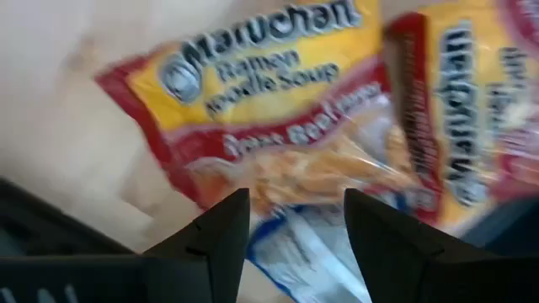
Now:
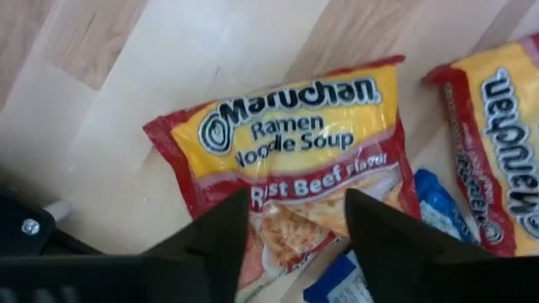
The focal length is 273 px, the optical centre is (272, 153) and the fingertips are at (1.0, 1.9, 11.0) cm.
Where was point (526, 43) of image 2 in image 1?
out of view
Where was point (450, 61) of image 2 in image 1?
[416, 6]
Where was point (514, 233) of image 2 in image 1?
[444, 200]
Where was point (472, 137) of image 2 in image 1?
[424, 95]
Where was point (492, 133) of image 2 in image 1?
[443, 92]
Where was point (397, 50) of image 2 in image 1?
out of view
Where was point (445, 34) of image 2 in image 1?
out of view
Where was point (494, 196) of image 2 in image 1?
[434, 161]
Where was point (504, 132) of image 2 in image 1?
[454, 93]
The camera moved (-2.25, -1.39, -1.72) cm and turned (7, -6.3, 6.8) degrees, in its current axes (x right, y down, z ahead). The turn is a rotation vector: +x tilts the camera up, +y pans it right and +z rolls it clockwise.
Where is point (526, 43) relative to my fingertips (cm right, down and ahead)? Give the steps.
Same point in image 1: out of view, so can't triangulate
Estimated depth ≈ 14.0 cm
Right of the camera ≈ 13.2 cm
Down from the camera ≈ -5.7 cm
From the fingertips = (right, down, depth) - fingertips = (13.2, -5.7, 14.0) - (1.0, 1.9, 11.0) = (12.2, -7.6, 3.0) cm
Would the fingertips close on that exact spot? no
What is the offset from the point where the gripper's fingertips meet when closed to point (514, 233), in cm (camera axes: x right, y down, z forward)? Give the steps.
Same point in image 1: (444, 200)
Lens distortion: small
Corrected for the turn = (444, 200) rotated by (-7, 6.3, -6.8) degrees = (502, 215)
Disparity in y = 215 - 233 = -18 px
Pixels from centre = 215 - 153 = 62 px
Depth = (focal length * move down - pixels from centre * move ahead) / disparity = (273 * (-1.39) - 62 * (-1.72)) / (-18) = (-379.47 - (-106.64)) / (-18) = -272.83 / (-18) = 15.2 cm
Right of the camera ≈ 13.7 cm
Down from the camera ≈ 4.5 cm
From the fingertips = (right, down, depth) - fingertips = (13.7, 4.5, 15.2) - (1.0, 1.9, 11.0) = (12.7, 2.6, 4.2) cm
Would the fingertips close on that exact spot? no
